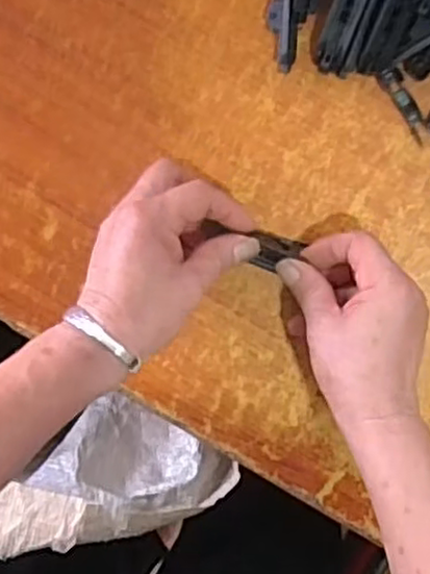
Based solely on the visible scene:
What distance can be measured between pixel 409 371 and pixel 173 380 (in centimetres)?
16.7

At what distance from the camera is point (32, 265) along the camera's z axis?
0.492 meters

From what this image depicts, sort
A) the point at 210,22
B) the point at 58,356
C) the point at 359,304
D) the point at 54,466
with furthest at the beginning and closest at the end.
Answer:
1. the point at 54,466
2. the point at 210,22
3. the point at 359,304
4. the point at 58,356

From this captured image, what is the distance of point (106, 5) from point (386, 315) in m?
0.270

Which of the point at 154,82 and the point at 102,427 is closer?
the point at 154,82

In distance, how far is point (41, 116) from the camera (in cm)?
47.6

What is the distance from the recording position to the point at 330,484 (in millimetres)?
502

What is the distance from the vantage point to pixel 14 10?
467mm

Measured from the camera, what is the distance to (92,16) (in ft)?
1.524

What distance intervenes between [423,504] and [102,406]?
1.080ft

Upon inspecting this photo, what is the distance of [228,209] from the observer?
434 millimetres

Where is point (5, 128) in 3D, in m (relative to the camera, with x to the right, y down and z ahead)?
(-0.140, -0.106, 0.479)

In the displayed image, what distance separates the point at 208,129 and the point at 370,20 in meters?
0.125

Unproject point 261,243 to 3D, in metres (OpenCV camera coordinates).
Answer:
(0.030, -0.028, 0.455)

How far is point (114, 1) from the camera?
0.462 m

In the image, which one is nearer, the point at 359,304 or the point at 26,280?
the point at 359,304

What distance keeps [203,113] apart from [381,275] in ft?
0.531

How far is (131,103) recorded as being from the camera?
0.471 m

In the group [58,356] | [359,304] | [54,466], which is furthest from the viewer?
[54,466]

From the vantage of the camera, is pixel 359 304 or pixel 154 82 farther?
pixel 154 82

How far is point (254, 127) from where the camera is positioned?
1.535 ft

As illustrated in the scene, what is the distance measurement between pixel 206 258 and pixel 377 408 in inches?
5.14

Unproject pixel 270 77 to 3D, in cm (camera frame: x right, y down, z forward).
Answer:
(3.6, -13.8, 46.1)
